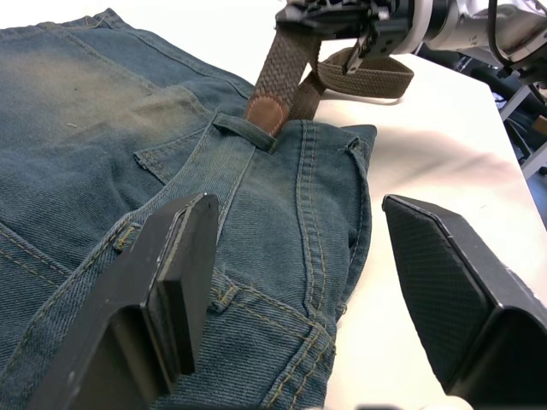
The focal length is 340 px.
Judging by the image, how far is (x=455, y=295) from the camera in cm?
6.4

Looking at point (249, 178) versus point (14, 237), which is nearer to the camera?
point (14, 237)

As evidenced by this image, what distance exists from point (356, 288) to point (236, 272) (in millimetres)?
75

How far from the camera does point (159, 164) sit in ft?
0.708

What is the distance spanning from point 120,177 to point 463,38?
28.7 centimetres

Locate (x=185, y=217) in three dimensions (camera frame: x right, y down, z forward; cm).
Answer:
(-1.9, 0.3, 7.4)

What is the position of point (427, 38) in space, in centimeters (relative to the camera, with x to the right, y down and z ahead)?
(12.8, -13.5, 27.5)

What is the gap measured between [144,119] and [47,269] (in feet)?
0.439

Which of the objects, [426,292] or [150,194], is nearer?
[426,292]

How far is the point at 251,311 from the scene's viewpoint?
0.146 m

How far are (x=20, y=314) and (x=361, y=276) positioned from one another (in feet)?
0.550

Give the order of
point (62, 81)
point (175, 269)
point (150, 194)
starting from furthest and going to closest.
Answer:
point (62, 81)
point (150, 194)
point (175, 269)

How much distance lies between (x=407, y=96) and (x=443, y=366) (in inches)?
16.35

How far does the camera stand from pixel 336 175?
24.5 cm

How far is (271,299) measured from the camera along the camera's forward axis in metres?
0.155

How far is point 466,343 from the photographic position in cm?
6.2

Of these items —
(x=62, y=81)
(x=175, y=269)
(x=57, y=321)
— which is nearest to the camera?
(x=175, y=269)

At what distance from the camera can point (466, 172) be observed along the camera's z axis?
32.5 cm

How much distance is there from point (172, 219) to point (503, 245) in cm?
27.5

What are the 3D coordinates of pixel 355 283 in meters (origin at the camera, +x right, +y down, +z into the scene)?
(0.048, 0.046, 0.193)

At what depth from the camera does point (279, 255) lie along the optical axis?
18.2 cm

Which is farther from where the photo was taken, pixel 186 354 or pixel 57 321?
pixel 57 321

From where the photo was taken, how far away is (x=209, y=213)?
88 millimetres
